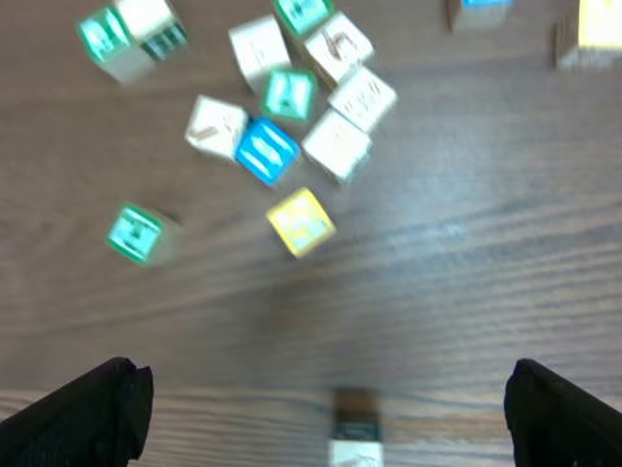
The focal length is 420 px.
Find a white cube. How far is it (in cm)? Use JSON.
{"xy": [257, 40], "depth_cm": 25.9}
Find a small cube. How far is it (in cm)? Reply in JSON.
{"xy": [338, 144], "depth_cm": 25.1}
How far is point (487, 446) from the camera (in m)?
0.262
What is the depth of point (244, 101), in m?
0.291
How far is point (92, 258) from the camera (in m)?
0.299
